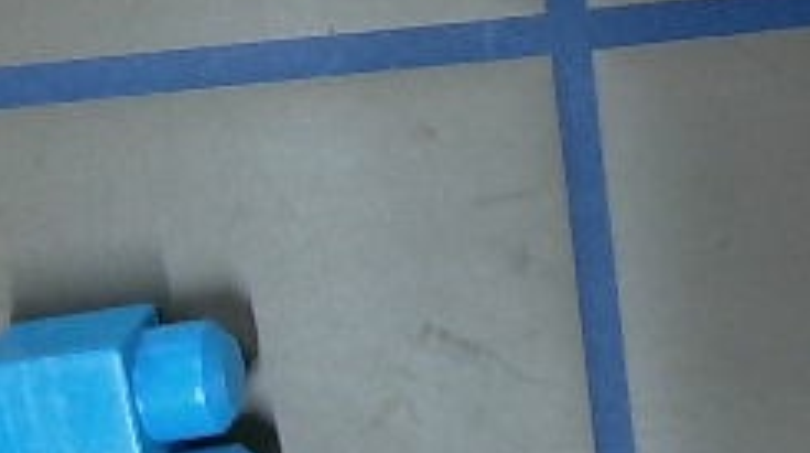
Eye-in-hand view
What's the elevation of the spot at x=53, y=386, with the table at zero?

approximately 3.1 centimetres

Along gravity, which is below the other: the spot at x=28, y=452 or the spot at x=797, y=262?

the spot at x=797, y=262

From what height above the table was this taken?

approximately 36.3 centimetres

